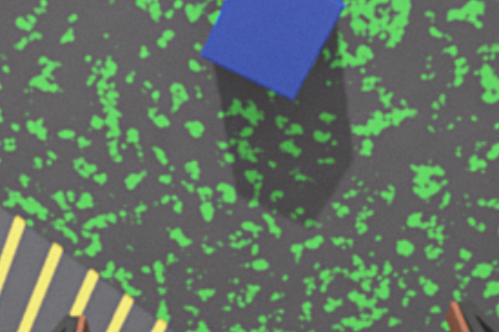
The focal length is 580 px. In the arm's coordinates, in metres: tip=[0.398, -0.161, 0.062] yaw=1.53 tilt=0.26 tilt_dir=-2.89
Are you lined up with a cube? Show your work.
Cube: pixel (273, 26)
Where the gripper would land: (265, 140)
Offset right in the image ≈ 0.003 m
Offset up in the image ≈ 0.056 m
Image right, in the arm's axes = (cos(yaw), sin(yaw)) = (cos(1.53), sin(1.53)) = (0.041, 0.999)
Image up, in the arm's axes = (-sin(yaw), cos(yaw)) = (-0.999, 0.041)
Move = offset right · image right + offset up · image up = 0.003 · (0.041, 0.999) + 0.056 · (-0.999, 0.041) = (-0.056, 0.005) m
New position = tip + move = (0.398, -0.161) + (-0.056, 0.005) = (0.342, -0.156) m
Length of the move = √((-0.056)² + 0.005²) = 0.056 m
Lined up (within 0.02 m)? 0.056 ≥ 0.02, so no
